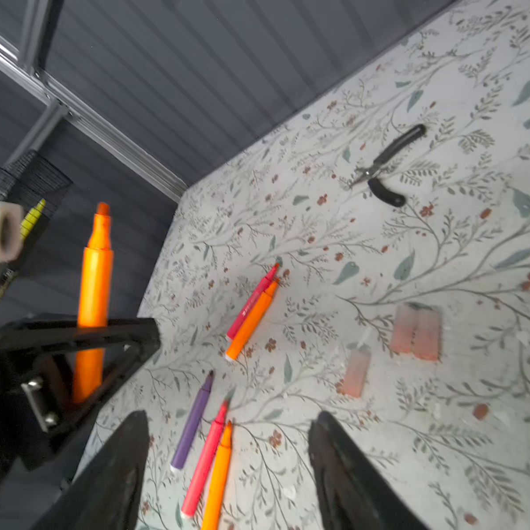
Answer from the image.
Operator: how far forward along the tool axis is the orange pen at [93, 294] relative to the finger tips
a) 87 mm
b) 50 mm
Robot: a)
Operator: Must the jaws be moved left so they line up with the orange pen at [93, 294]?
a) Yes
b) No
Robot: a)
